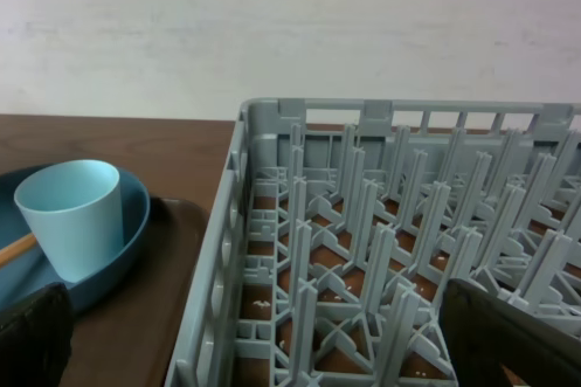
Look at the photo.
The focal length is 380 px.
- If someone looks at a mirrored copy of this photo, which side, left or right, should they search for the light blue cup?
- right
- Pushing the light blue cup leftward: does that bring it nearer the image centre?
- no
